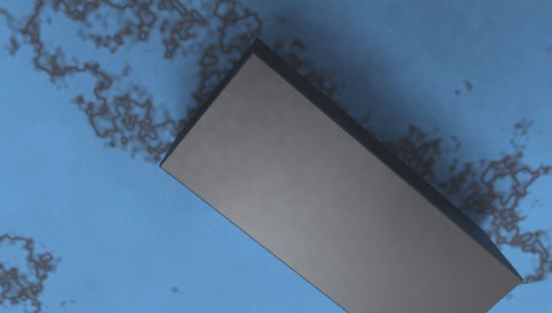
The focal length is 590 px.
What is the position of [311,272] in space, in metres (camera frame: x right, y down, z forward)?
(0.010, 0.032, 0.160)

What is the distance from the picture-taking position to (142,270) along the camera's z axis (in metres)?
0.20

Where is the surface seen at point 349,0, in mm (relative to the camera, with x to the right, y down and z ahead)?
(21, -45, 172)

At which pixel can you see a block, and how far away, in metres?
[339, 207], 0.154 metres

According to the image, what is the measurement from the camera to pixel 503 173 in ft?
0.61

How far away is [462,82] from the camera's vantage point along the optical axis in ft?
0.59

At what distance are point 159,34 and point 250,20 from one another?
28 mm

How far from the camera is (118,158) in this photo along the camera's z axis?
18.6 cm

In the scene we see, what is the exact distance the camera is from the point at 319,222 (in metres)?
0.15

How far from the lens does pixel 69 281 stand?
19.9 cm

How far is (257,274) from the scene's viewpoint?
7.79 inches

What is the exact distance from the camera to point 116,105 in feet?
0.59
